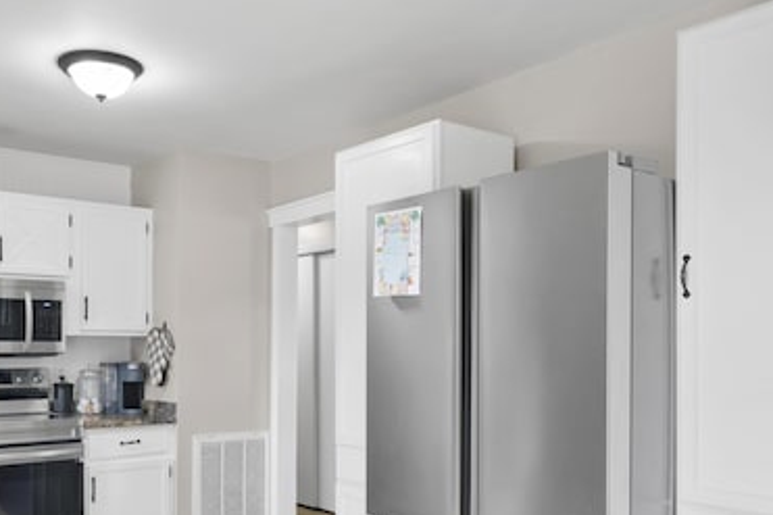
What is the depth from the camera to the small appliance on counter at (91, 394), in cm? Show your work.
Opposite edges: (90, 368), (90, 415)
Real size across the line of sight ≈ 29.6 cm
Size in pixels = 415 - 368 = 47 px
Focal length ≈ 750 px
Depth = focal length · real size / size in pixels = 750 · 29.6 / 47 = 472.3 cm
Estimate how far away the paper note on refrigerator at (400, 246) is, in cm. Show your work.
Opposite edges: (396, 208), (395, 298)
Real size across the line of sight ≈ 31.3 cm
Size in pixels = √((396 - 395)² + (298 - 208)²) = 90 px
Depth = focal length · real size / size in pixels = 750 · 31.3 / 90 = 260.8 cm
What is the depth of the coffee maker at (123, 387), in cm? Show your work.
Opposite edges: (124, 361), (124, 414)
Real size across the line of sight ≈ 33.4 cm
Size in pixels = 414 - 361 = 53 px
Depth = focal length · real size / size in pixels = 750 · 33.4 / 53 = 472.6 cm
